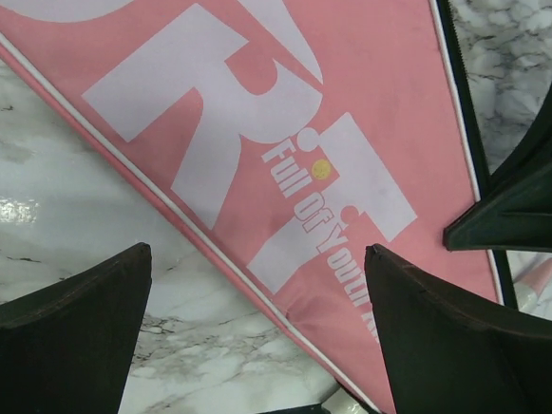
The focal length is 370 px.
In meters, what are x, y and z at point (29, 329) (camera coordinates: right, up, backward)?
(-0.050, -0.025, -0.074)

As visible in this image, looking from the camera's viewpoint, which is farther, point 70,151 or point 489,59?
point 489,59

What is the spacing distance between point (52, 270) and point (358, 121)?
18.2cm

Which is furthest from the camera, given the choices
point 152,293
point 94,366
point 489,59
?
point 489,59

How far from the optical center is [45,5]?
157 millimetres

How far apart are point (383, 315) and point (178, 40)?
0.501 ft

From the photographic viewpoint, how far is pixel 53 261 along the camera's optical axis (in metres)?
0.186

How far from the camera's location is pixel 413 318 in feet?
0.321

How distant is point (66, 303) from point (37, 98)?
4.77 inches

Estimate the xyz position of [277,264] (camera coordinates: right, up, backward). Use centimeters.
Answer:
(0.1, -3.3, -21.7)

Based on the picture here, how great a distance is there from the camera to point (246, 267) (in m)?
0.210

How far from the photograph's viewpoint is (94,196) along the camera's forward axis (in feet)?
0.611

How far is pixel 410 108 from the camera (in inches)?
8.59

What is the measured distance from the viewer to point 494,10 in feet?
0.876

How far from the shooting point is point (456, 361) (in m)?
0.075

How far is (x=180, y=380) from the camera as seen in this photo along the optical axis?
23.7 cm

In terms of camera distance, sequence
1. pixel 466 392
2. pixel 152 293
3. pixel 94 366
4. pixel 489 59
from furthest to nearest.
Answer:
1. pixel 489 59
2. pixel 152 293
3. pixel 94 366
4. pixel 466 392

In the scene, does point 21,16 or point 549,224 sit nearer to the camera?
point 21,16

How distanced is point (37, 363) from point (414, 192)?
0.688 ft

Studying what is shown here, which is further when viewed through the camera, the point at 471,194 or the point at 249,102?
the point at 471,194

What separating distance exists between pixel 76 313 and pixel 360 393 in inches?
8.61

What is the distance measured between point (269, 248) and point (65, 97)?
12.7cm

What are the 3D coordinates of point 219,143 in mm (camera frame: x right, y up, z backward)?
(-29, 33, -193)
